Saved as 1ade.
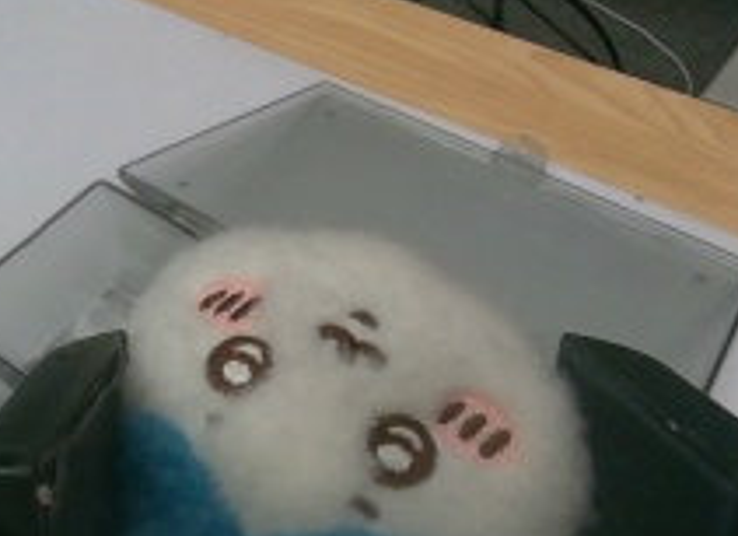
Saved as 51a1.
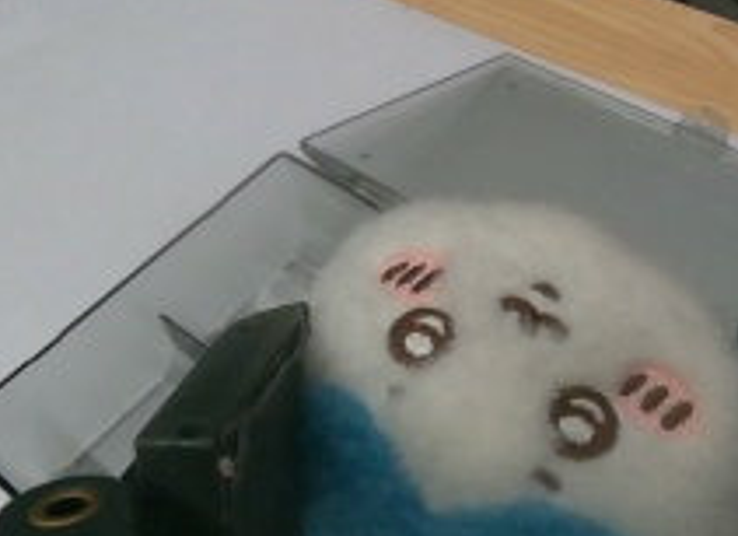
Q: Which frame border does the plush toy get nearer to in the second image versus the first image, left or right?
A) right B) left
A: A) right
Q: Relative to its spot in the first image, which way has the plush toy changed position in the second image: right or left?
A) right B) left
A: A) right
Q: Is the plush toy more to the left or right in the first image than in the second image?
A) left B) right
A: A) left
